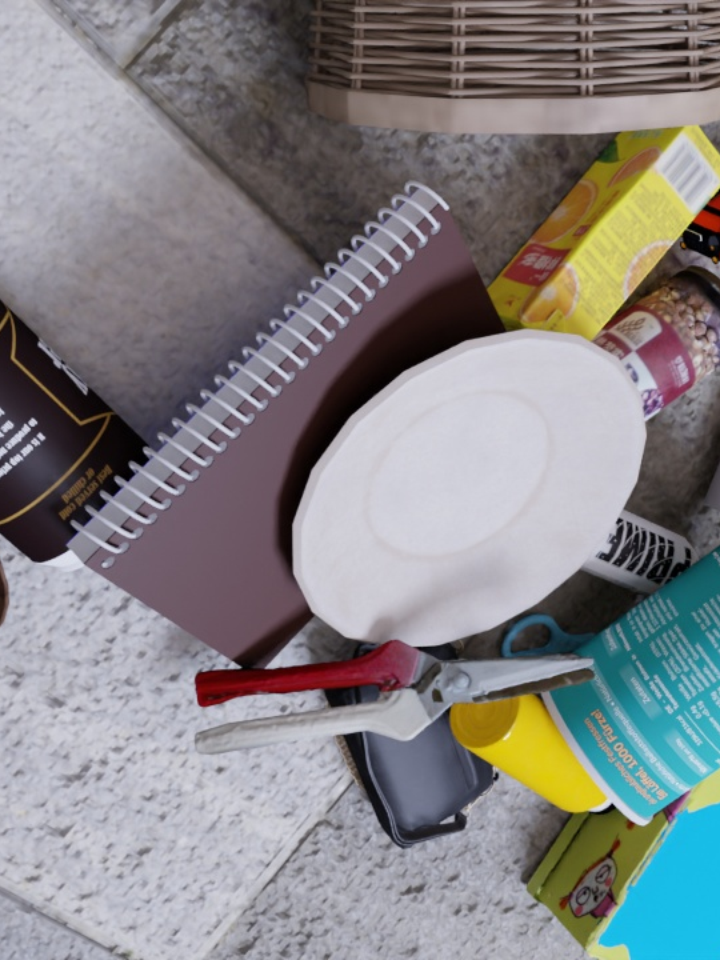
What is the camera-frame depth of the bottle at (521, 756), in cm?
67.9
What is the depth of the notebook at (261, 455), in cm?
56.6
